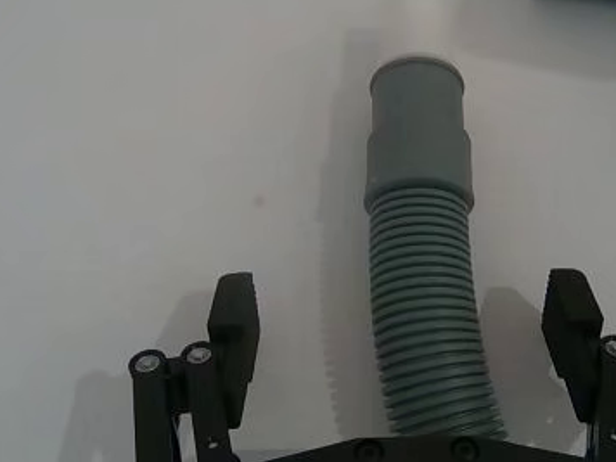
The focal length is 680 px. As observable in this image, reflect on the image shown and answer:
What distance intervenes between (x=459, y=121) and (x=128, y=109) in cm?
7.5

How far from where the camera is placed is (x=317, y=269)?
14.5 cm

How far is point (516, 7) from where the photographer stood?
177 mm

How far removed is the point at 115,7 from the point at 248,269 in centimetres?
7.5

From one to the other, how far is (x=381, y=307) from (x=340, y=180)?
0.119 feet

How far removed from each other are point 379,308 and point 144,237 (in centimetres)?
5.2

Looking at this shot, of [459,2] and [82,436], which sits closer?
[82,436]

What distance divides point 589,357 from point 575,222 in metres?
0.034

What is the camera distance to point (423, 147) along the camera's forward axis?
0.463 ft

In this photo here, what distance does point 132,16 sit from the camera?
168mm

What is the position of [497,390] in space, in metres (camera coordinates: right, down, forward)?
(0.040, 0.033, 0.139)

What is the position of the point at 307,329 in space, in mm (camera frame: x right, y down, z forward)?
(0, 20, 139)

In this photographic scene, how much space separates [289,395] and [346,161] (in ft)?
0.176

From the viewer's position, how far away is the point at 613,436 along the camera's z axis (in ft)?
0.375

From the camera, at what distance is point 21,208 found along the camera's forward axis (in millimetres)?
146

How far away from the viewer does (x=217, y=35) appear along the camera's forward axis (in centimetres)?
16.8

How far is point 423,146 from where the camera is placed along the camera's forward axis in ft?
0.463

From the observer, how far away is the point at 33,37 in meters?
0.164

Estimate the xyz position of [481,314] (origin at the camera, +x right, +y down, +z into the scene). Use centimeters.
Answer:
(3.7, 1.8, 14.3)
